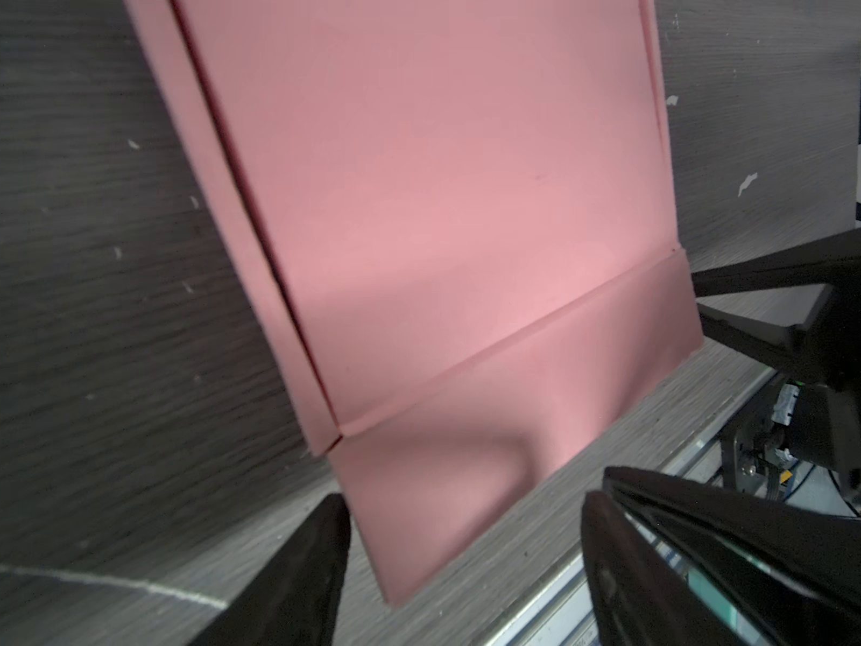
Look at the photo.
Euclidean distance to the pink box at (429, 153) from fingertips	8.6 cm
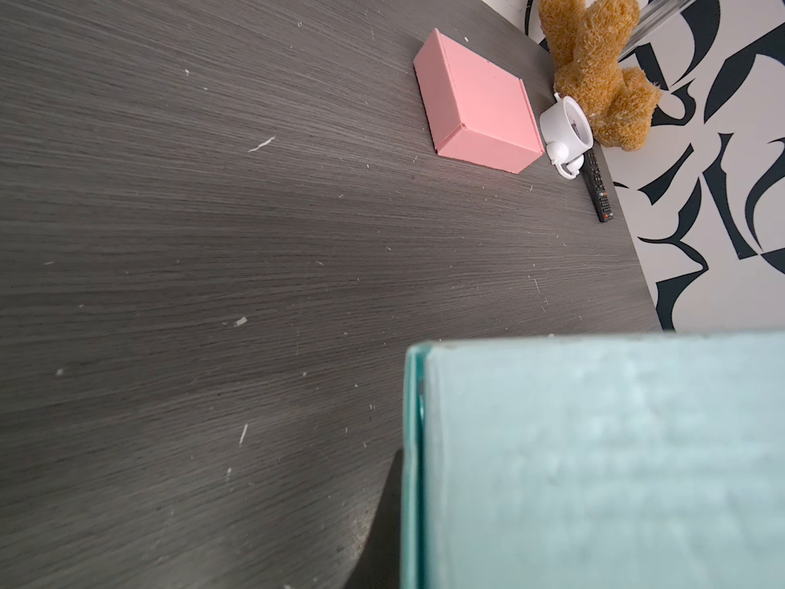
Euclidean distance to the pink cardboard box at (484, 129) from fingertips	31.7 cm
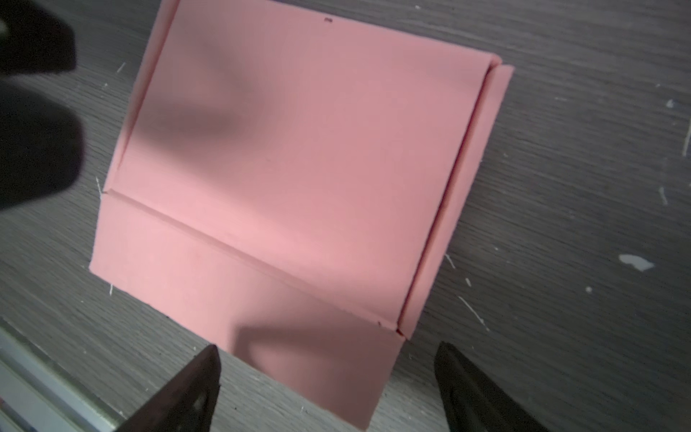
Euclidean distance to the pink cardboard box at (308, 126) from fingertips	8.4 cm
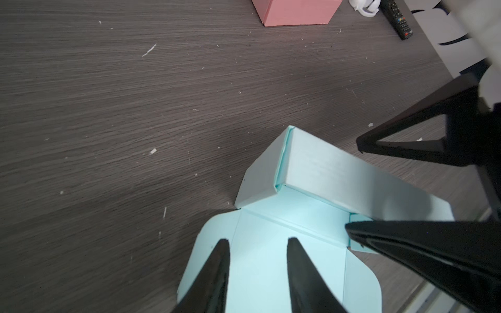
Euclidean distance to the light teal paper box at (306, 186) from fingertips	4.3 cm
